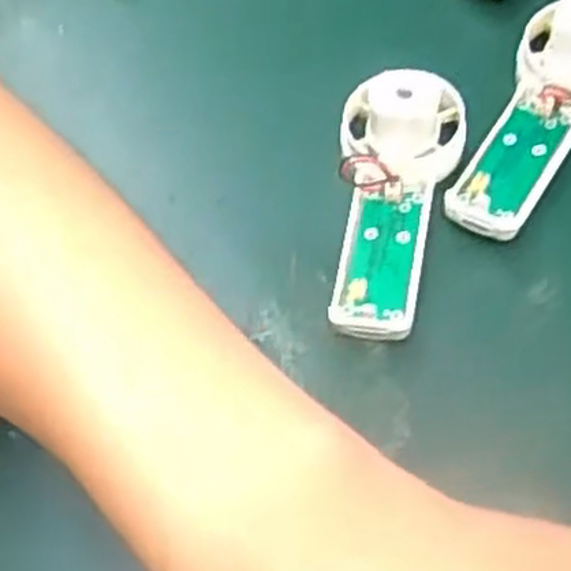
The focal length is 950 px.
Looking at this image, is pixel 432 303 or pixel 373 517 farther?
pixel 432 303

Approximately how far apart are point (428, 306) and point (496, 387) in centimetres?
3.2

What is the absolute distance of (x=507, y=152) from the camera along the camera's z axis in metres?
0.315

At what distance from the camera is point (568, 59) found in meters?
0.314

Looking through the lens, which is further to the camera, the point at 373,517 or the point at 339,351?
the point at 339,351

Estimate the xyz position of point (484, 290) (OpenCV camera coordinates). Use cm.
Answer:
(6.1, 0.2, 29.7)

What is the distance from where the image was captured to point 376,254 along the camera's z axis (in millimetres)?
298

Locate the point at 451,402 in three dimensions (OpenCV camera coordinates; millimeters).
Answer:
(48, 34, 279)

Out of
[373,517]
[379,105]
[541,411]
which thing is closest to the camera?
[373,517]

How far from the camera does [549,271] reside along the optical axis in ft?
0.982

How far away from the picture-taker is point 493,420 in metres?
0.276

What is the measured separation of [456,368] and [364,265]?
42 millimetres

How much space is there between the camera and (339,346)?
0.930 ft

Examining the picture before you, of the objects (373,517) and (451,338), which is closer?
(373,517)

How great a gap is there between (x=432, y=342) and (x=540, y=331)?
0.105 feet

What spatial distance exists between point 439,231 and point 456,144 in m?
0.030

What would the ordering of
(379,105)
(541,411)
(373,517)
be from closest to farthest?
(373,517) → (541,411) → (379,105)

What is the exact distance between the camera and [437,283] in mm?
297

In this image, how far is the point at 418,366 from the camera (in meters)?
0.285

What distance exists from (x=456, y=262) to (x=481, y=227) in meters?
0.013

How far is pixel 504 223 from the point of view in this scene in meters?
0.295

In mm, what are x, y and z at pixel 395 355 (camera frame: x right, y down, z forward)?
(33, 21, 286)
